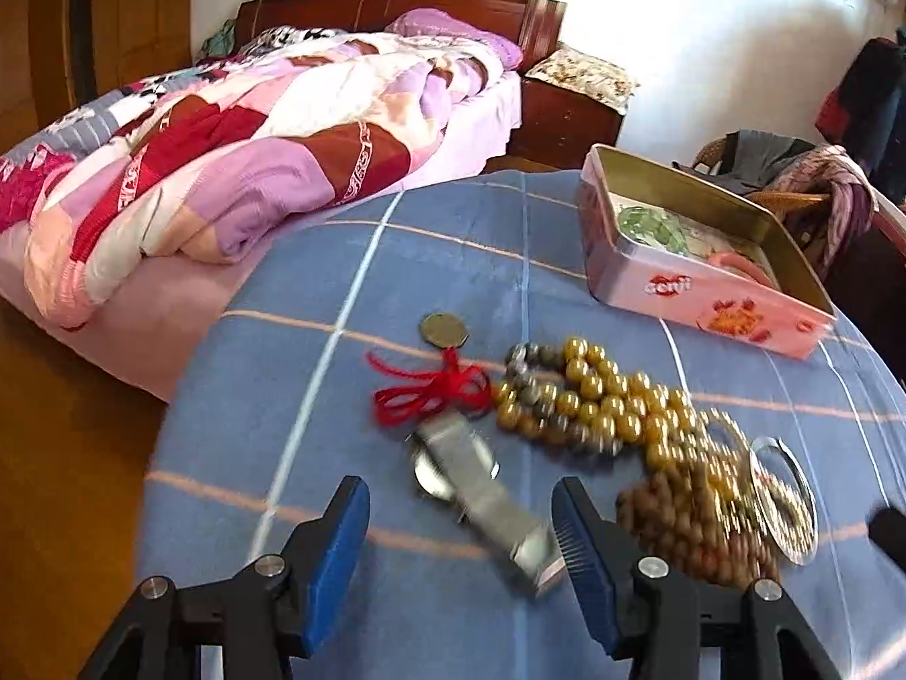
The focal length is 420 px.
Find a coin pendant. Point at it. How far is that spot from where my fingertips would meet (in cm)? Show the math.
Where the fingertips would meet: at (458, 487), depth ~ 13.1 cm
Coin pendant: at (443, 329), depth ~ 19.9 cm
Forward = object depth - fingertip depth = 19.9 - 13.1 = 6.8 cm
Right of the fingertips ~ -0.7 cm
Down from the fingertips ~ -5.9 cm
Straight-line distance = sqrt(forward**2 + right**2 + down**2) = sqrt(6.8**2 + (-0.7)**2 + (-5.9)**2) = 9.0 cm
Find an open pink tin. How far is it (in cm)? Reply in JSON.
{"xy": [710, 286], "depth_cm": 20.8}
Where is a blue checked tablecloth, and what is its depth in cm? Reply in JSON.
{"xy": [387, 654], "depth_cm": 10.4}
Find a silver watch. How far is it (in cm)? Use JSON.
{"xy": [482, 494], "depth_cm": 13.8}
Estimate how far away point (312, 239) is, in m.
0.221
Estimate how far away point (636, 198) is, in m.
0.317
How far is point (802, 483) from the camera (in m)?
0.159
